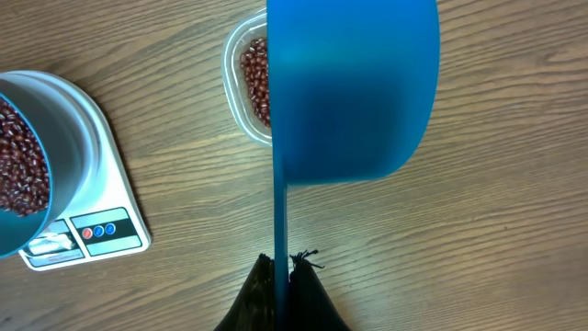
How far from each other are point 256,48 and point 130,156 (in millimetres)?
194

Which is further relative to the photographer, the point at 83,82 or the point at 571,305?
the point at 571,305

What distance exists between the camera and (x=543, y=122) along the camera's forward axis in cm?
33.0

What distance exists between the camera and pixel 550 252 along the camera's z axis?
36.6 cm

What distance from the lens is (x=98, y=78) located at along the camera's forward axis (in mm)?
322

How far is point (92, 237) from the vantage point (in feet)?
1.135

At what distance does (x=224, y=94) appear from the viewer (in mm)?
325

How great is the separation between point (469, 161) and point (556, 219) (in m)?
0.135

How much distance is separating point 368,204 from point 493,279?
0.639 ft

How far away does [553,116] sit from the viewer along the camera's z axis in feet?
1.077

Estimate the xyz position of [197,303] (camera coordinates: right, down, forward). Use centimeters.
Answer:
(-12.3, 18.3, 38.7)

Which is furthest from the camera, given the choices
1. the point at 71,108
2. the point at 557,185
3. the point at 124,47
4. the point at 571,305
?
the point at 571,305

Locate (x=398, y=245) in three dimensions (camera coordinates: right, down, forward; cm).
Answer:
(13.2, 10.1, 36.6)

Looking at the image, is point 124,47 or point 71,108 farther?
point 124,47

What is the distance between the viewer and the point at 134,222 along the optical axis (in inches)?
13.37

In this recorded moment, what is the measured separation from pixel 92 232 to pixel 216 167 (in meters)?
0.163

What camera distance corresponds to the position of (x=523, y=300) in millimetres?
382

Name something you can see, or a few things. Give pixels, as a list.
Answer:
- scoop [354,92]
